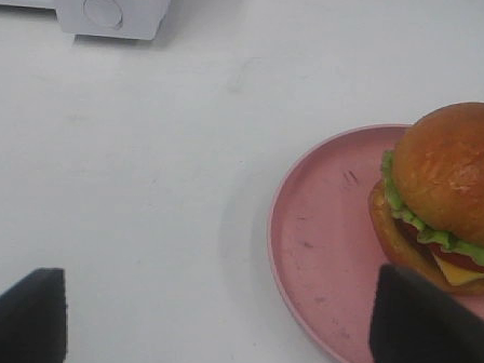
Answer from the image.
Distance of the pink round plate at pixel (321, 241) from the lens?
approx. 38.5 centimeters

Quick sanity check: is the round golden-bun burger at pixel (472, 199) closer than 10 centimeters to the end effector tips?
no

